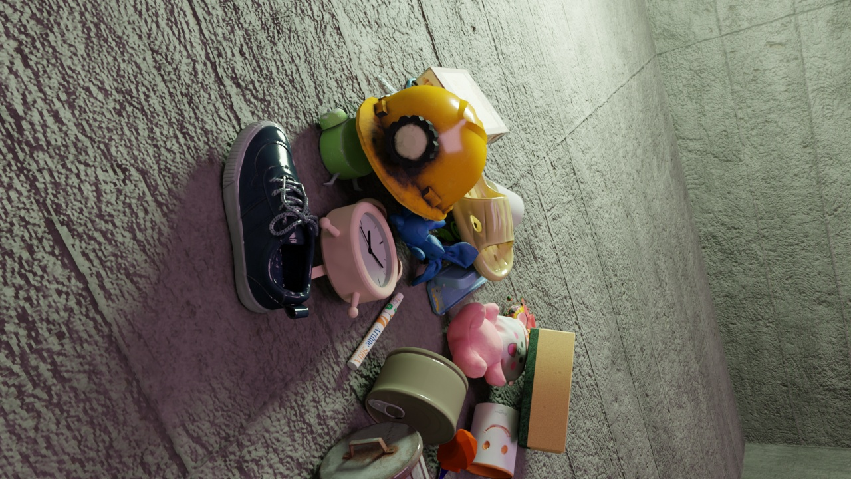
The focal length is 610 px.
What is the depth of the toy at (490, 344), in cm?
106.6
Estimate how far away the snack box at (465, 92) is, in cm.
106.3
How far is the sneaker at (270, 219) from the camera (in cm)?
69.8
